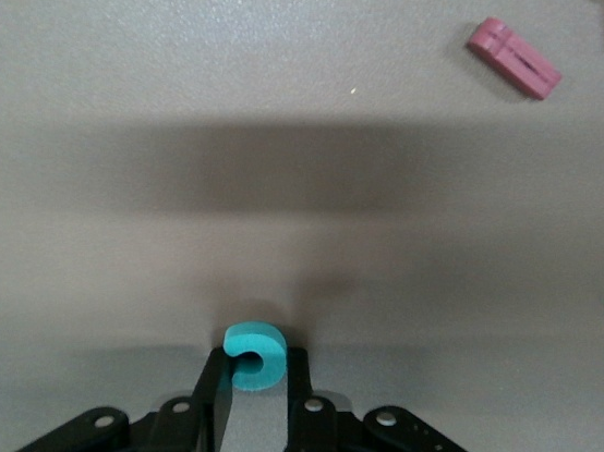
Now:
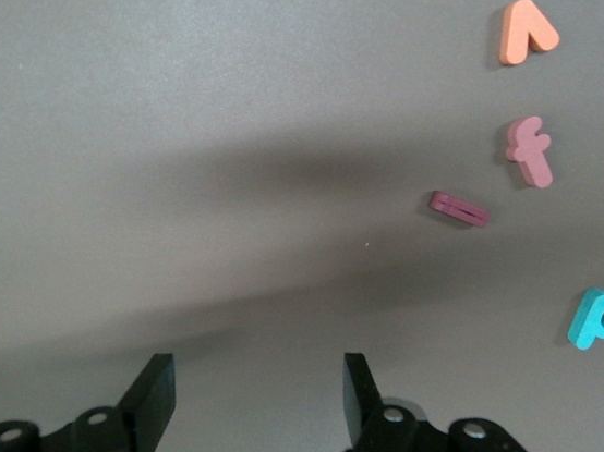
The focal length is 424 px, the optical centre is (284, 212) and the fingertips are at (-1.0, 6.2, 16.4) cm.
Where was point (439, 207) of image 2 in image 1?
[486, 43]
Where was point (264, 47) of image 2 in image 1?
out of view
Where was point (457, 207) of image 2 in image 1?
[513, 50]
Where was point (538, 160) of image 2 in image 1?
out of view
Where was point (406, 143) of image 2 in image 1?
out of view
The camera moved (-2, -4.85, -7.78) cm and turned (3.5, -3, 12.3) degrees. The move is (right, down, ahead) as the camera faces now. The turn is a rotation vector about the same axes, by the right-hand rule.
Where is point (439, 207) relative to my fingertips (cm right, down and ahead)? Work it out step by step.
Same point in image 1: (486, 43)
Lens distortion: small
With the camera's turn undone = (486, 43) rotated by (-3.5, 3, -12.3) degrees = (470, 27)
Disparity in y = 27 - 207 = -180 px
Pixels from centre = 27 - 212 = -185 px
Depth = (focal length · move down - pixels from centre · move ahead) / disparity = (424 · (-4.85) - (-185) · (-7.78)) / (-180) = (-2056.4 - 1439.3) / (-180) = -3495.7 / (-180) = 19.4 cm
Right of the camera = (x - centre x) · depth / focal length = (439 - 284) · 19.4 / 424 = 7.1 cm
Down from the camera = (y - centre y) · depth / focal length = (207 - 212) · 19.4 / 424 = -0.2 cm
Offset = (right, down, depth) - fingertips = (7.1, -0.2, 19.4) - (-1.0, 6.2, 16.4) = (8.1, -6.4, 3.0) cm
Between the fingers? no
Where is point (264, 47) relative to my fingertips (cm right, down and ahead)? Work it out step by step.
Same point in image 1: out of view, so can't triangulate
Depth by eye ≈ 18.0 cm
Right of the camera = (x - centre x) · depth / focal length = (264 - 284) · 18.0 / 424 = -0.8 cm
Down from the camera = (y - centre y) · depth / focal length = (47 - 212) · 18.0 / 424 = -7.0 cm
Offset = (right, down, depth) - fingertips = (-0.8, -7.0, 18.0) - (-1.0, 6.2, 16.4) = (0.2, -13.2, 1.6) cm
Between the fingers? no
